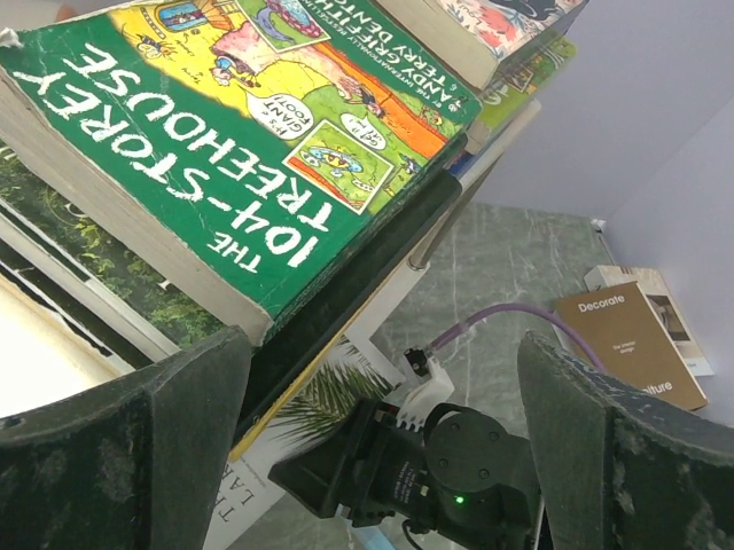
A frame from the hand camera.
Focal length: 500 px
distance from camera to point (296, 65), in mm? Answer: 236
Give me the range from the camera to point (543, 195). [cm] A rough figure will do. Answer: 94
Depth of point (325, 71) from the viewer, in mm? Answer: 243
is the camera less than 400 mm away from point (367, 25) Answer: yes
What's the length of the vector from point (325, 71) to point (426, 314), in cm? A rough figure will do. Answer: 53
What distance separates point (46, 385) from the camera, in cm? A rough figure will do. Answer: 21
